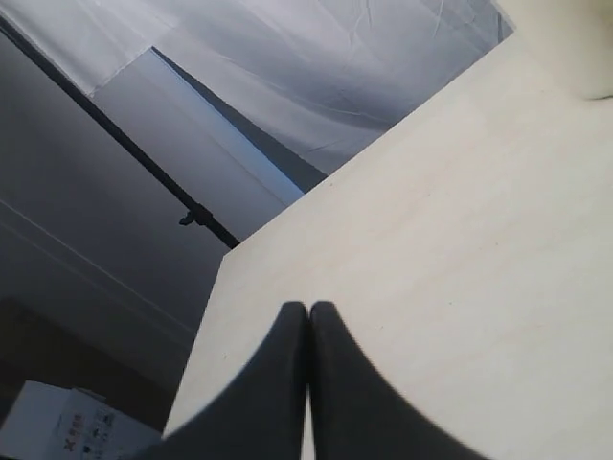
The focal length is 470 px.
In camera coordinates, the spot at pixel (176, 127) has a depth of 1.058 meters.
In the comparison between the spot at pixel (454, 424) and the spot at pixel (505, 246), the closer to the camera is the spot at pixel (454, 424).
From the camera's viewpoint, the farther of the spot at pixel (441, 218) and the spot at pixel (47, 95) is the spot at pixel (47, 95).
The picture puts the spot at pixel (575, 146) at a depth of 0.391 meters.
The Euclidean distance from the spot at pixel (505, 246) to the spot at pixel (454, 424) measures 0.142 meters.
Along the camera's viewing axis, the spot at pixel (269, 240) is 0.719 meters out.
